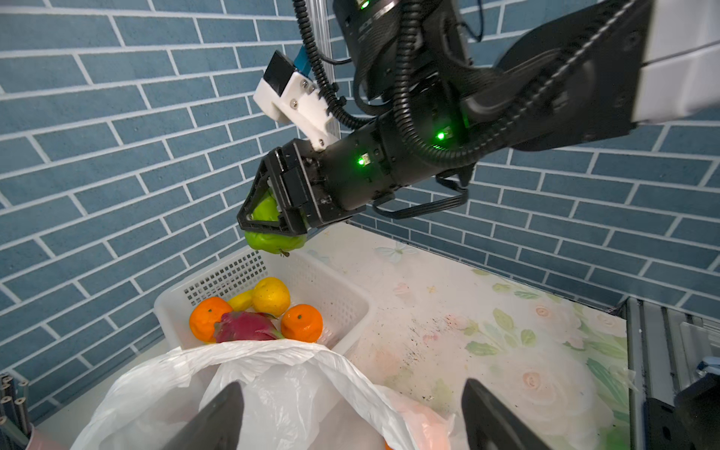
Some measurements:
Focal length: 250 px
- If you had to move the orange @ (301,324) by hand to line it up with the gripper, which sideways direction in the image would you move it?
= right
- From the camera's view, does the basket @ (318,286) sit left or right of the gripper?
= left
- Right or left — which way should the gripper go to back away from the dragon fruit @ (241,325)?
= right
